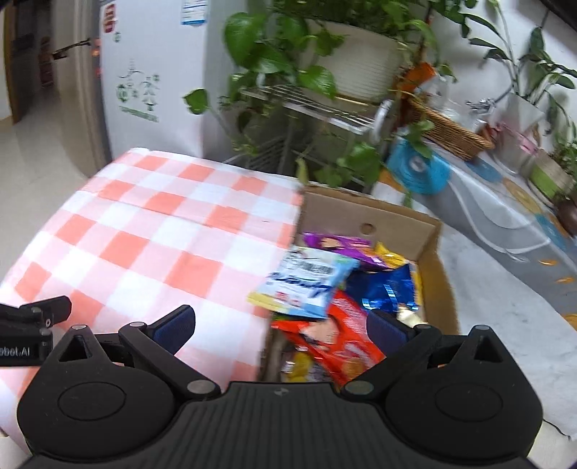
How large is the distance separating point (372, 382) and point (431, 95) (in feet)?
1.68

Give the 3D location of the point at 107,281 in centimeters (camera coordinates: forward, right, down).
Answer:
(27.5, -21.1, 4.2)

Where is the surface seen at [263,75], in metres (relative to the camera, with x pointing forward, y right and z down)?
(0.433, -0.033, -0.324)

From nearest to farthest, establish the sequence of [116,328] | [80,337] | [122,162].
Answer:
[80,337] < [116,328] < [122,162]

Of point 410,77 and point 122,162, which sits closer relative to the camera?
point 410,77

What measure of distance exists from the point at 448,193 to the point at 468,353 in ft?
1.35

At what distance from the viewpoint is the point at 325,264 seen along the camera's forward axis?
228 mm

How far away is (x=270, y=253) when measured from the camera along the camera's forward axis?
1.154 ft

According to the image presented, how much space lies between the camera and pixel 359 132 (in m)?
0.34

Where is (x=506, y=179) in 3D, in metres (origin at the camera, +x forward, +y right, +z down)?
(0.413, 0.484, -0.146)

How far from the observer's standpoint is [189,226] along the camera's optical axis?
36.3 cm

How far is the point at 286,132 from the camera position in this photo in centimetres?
72.6

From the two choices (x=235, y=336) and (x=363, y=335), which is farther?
(x=235, y=336)

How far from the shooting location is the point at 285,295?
8.32 inches

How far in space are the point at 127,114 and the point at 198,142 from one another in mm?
302

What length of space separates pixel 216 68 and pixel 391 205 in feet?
1.25

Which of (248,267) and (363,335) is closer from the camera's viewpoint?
(363,335)

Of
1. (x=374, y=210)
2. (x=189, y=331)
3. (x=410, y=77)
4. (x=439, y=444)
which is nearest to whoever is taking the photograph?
(x=439, y=444)

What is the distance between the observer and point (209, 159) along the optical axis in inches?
20.90

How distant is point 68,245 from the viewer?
29.8 cm

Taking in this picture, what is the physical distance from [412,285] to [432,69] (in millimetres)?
391

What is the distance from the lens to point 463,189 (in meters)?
0.36

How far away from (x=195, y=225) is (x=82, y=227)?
18.5cm
